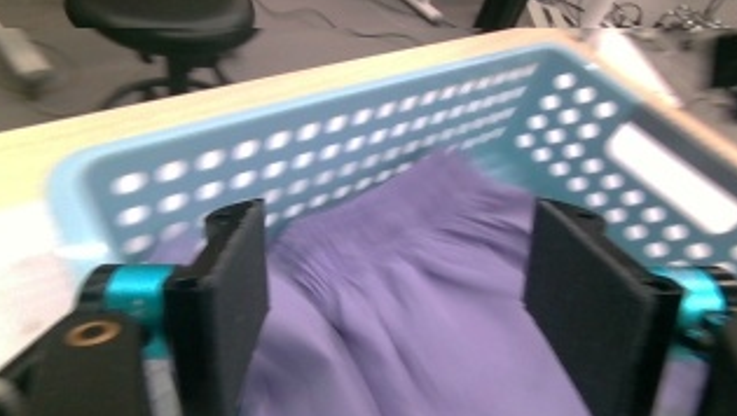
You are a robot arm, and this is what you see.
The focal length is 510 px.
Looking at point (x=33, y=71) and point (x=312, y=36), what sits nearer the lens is point (x=33, y=71).
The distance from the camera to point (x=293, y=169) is 22.7 centimetres.
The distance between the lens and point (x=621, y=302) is 7.7 centimetres.
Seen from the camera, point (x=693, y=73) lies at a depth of 244.1 centimetres.
